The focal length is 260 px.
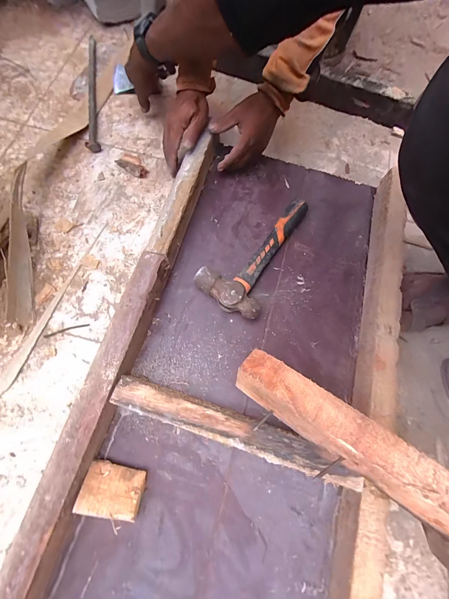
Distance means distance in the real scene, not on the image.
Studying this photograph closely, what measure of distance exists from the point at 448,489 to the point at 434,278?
0.367 metres

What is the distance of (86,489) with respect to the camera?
32.6cm

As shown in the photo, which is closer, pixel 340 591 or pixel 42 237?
pixel 340 591

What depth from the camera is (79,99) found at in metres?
0.577

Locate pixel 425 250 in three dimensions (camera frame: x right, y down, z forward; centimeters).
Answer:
(40.4, -9.9, 52.0)

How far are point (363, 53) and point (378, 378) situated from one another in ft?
2.883

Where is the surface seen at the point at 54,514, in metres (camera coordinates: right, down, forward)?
(-0.195, 0.247, 0.297)

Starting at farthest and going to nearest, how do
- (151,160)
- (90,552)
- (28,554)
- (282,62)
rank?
(151,160)
(282,62)
(90,552)
(28,554)

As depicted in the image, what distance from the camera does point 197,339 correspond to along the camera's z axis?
1.382ft

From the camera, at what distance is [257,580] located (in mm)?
333

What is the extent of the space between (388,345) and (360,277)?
0.467 ft

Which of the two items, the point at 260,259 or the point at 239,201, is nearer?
the point at 260,259

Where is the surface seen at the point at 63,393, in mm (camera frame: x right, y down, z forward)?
(-254, 148, 408)

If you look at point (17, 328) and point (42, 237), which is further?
point (42, 237)

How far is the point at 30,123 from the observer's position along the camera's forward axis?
553 mm

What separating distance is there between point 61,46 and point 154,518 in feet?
3.317

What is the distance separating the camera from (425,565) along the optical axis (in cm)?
36.8

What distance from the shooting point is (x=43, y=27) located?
0.646 m

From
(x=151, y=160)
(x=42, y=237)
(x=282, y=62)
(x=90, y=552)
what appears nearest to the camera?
(x=90, y=552)

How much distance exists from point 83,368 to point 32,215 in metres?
0.315

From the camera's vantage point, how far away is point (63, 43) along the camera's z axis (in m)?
0.644

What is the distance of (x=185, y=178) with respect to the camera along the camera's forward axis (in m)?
0.449

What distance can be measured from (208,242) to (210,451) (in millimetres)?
340
